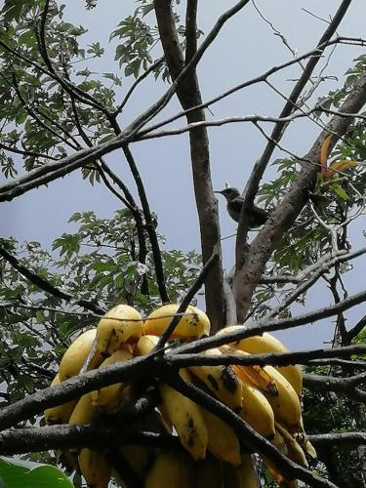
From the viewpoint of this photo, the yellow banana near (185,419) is 133 cm away.
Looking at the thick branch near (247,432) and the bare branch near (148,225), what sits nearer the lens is the thick branch.
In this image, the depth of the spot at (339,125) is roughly 264 cm.
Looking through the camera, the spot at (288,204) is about 243 cm away.
